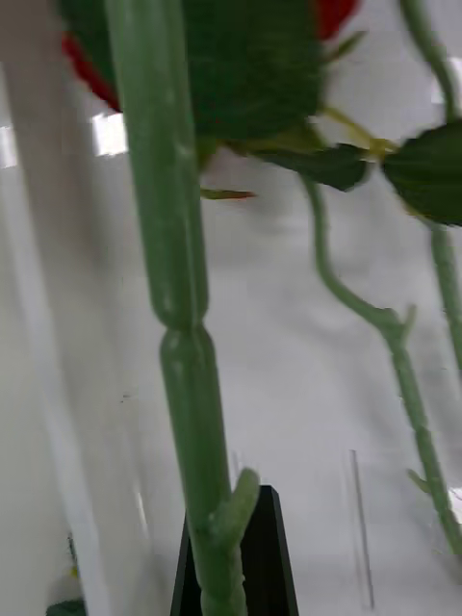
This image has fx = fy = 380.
Depth order question: does the point at (281, 265) come after the point at (56, 564) going away from the camera? (Y/N)
N
Can you tell how far the point at (404, 343) is from the camera? (in inches) No need to be exact.
6 inches
how far the point at (389, 368) from the point at (255, 255)
(in inches) No need to be exact.
3 inches
Report the depth value at the point at (255, 255). (in inches) No need to be exact.
6 inches
I want to know how far the point at (311, 191) is from the camera. (in inches) No need to be exact.
6 inches
If I'm looking through this camera, how far away is the point at (389, 368)? (in inches) No need to be exact.
6 inches
Checking: how far is the point at (404, 463) from my camera right now? (in inches) No need to be exact.
6 inches
Tell me the distance between the point at (56, 564) and the point at (404, 463). (in inches) No need to be exact.
8 inches
